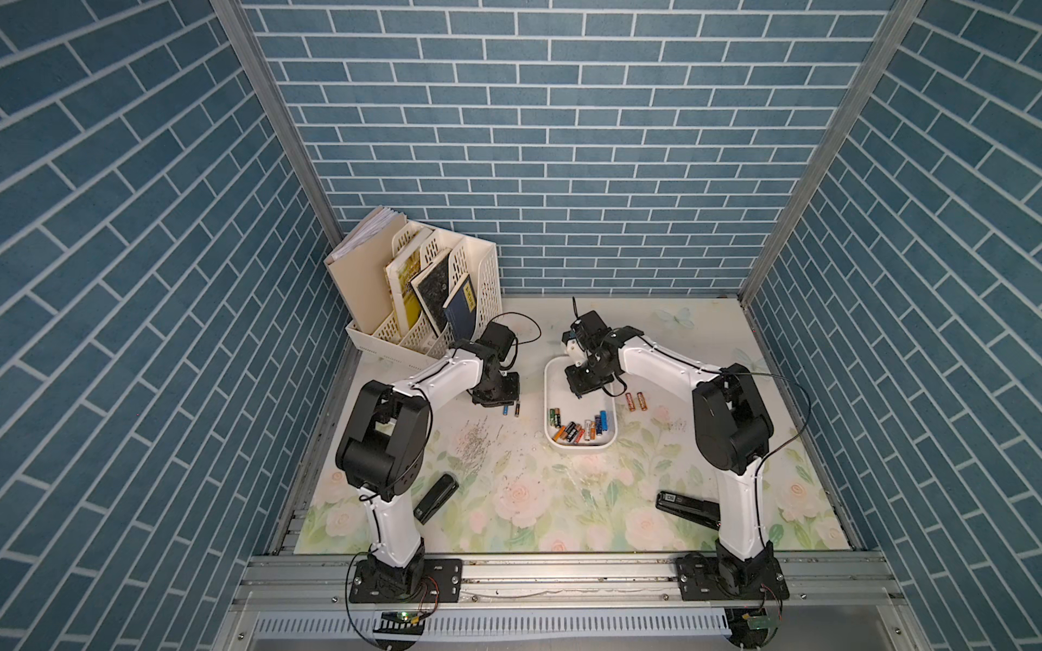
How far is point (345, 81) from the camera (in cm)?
81.1
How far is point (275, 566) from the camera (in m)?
0.779
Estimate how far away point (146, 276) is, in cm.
56.9
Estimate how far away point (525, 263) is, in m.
1.175
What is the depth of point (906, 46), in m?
0.733
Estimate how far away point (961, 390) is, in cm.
63.0
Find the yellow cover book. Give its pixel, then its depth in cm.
(406, 304), 99.6 cm
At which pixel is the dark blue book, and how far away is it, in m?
(462, 306), 1.042 m
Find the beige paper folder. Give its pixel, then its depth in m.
(357, 262), 0.906 m
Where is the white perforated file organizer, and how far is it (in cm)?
(443, 283), 101.9 cm
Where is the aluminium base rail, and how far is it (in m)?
(264, 582), 0.760 m
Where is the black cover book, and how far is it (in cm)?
(431, 286), 99.3 cm
